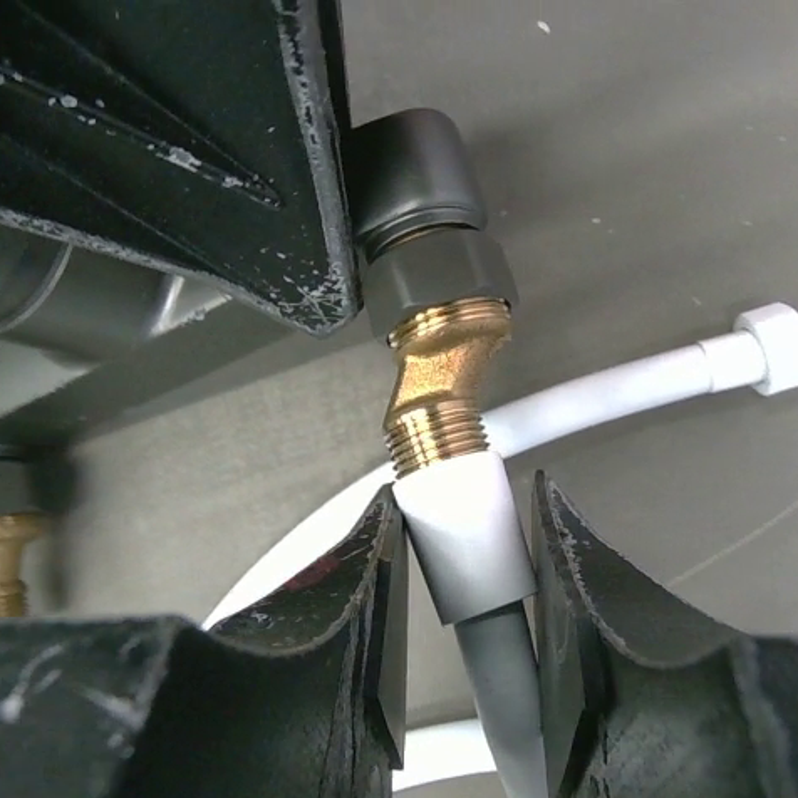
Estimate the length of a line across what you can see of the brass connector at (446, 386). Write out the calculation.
Real span ≈ 3.0 cm
Endpoints: (443, 460), (450, 304)
Span in pixels = sqrt((450 - 443)^2 + (460 - 304)^2) = 156 px
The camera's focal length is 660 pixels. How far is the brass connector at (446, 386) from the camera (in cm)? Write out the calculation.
Distance = focal length * real span / span in pixels = 660 * 3.0 / 156 = 12.7 cm
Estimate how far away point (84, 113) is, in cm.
8.9
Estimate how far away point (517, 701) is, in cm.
11.6
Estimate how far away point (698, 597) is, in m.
0.19
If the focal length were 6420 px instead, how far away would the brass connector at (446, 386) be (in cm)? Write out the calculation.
Distance = focal length * real span / span in pixels = 6420 * 3.0 / 156 = 123.5 cm
